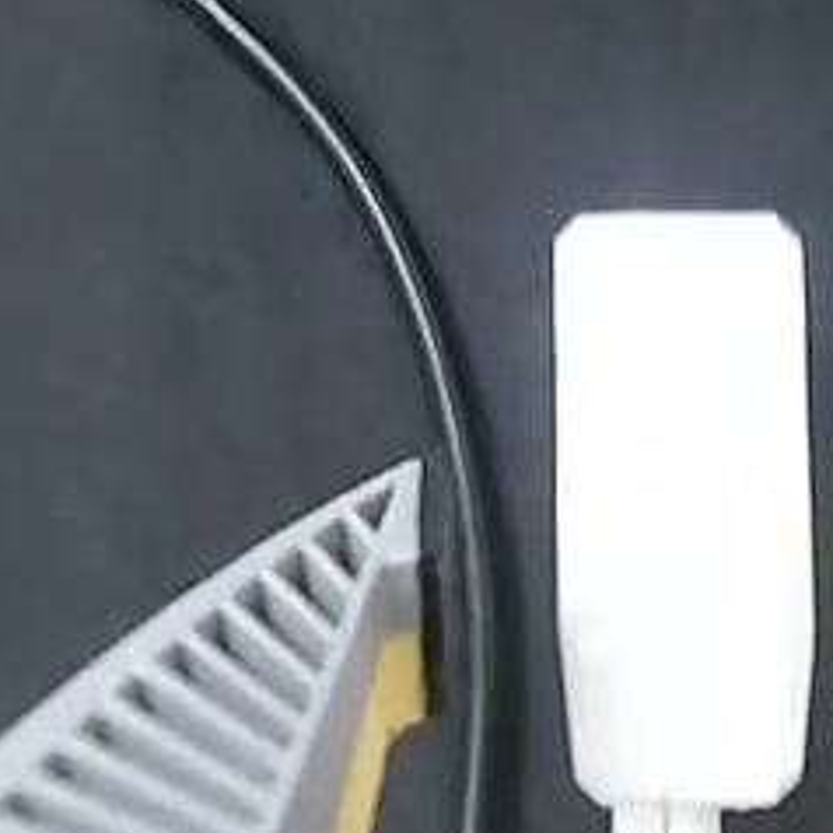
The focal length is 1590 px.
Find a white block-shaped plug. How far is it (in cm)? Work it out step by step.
Location: (680, 306)
Edge pixels: (557, 550), (809, 546)
Apparent size = √((809 − 557)² + (550 − 546)²) = 252 px
Actual size ≈ 1.9 cm
Distance = focal length × actual size ÷ apparent size = 1590 × 1.9 ÷ 252 = 12.0 cm
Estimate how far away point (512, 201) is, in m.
0.15
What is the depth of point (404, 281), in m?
0.15
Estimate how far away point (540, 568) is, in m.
0.15
